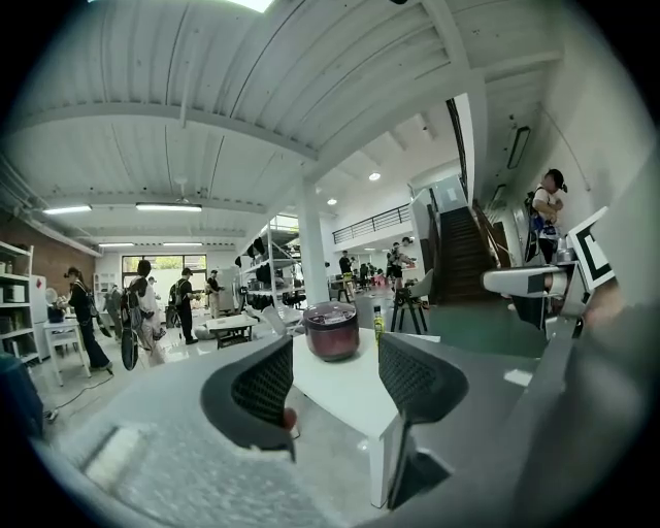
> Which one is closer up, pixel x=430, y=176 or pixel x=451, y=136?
Pixel x=451, y=136
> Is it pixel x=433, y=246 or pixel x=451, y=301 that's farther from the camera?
Pixel x=433, y=246
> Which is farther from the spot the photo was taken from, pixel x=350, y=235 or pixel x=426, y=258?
Pixel x=350, y=235
